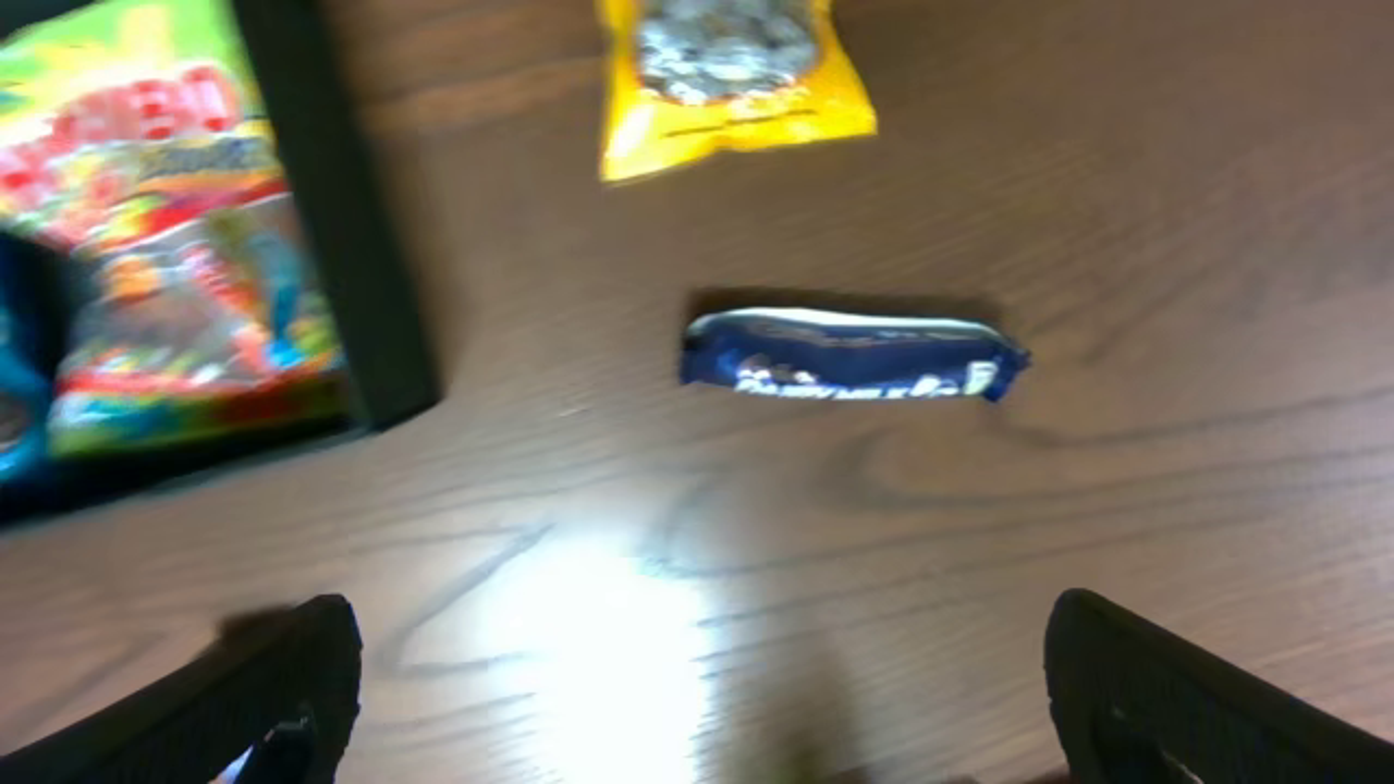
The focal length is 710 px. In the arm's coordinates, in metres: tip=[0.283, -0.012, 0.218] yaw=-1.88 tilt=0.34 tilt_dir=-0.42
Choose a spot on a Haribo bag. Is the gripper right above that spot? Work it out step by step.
Haribo bag: at (142, 181)
Going straight down, the gripper lands at: (673, 417)
Offset right in the picture ≈ -0.194 m
Offset up in the picture ≈ 0.092 m
Picture right, in the arm's axes = (cos(yaw), sin(yaw)) = (cos(-1.88), sin(-1.88)) = (-0.304, -0.953)
Picture up, in the arm's axes = (-sin(yaw), cos(yaw)) = (0.953, -0.304)
Move = offset right × picture right + offset up × picture up = -0.194 × (-0.304, -0.953) + 0.092 × (0.953, -0.304) = (0.147, 0.157) m
New position = tip + move = (0.283, -0.012) + (0.147, 0.157) = (0.430, 0.145) m
Distance to move = √(0.147² + 0.157²) = 0.215 m
Lined up (within 0.02 m)? 0.215 ≥ 0.02, so no
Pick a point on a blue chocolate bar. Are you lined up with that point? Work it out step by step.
Blue chocolate bar: at (776, 351)
Going straight down, the gripper lands at: (673, 417)
Offset right in the picture ≈ 0.044 m
Offset up in the picture ≈ 0.031 m
Picture right, in the arm's axes = (cos(yaw), sin(yaw)) = (cos(-1.88), sin(-1.88)) = (-0.304, -0.953)
Picture up, in the arm's axes = (-sin(yaw), cos(yaw)) = (0.953, -0.304)
Move = offset right × picture right + offset up × picture up = 0.044 × (-0.304, -0.953) + 0.031 × (0.953, -0.304) = (0.016, -0.051) m
New position = tip + move = (0.283, -0.012) + (0.016, -0.051) = (0.299, -0.063) m
Distance to move = √(0.016² + (-0.051)²) = 0.053 m
Lined up (within 0.02 m)? 0.053 ≥ 0.02, so no
